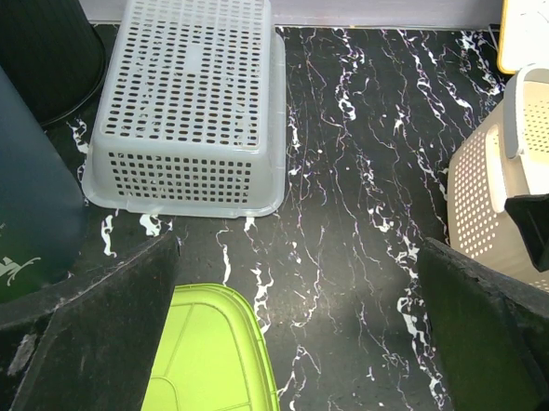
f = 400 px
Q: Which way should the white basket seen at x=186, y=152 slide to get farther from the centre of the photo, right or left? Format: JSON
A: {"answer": "left"}
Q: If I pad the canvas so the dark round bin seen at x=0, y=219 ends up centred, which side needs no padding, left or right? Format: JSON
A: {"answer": "right"}
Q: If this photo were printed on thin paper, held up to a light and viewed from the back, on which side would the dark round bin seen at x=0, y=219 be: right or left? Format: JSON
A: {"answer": "right"}
